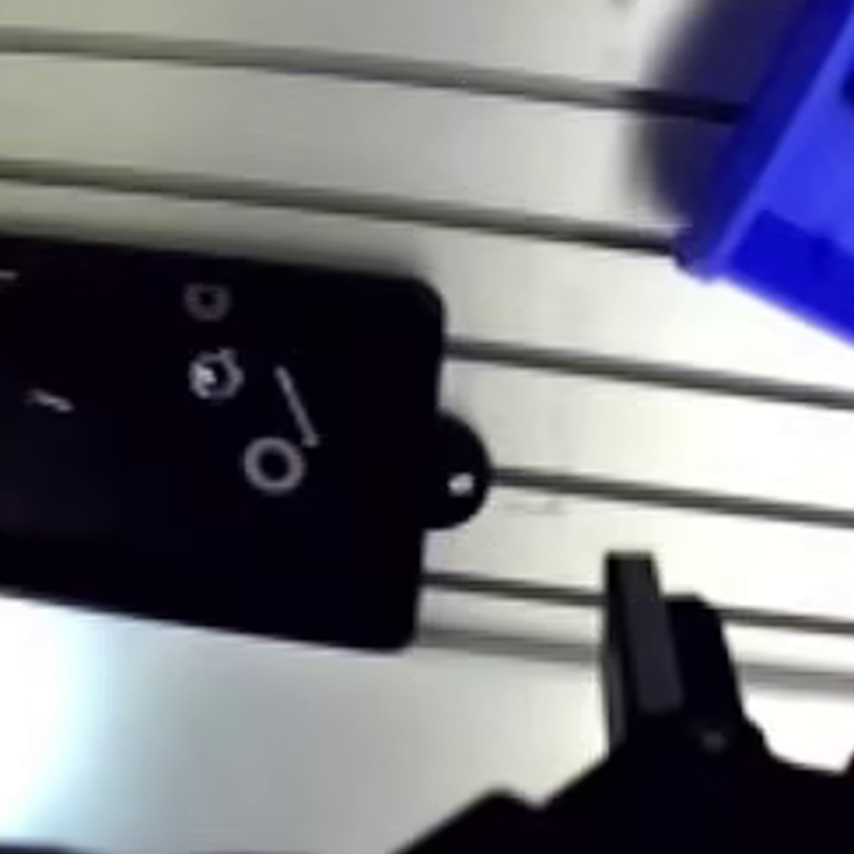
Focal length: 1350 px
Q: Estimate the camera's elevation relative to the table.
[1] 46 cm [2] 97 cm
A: [1]
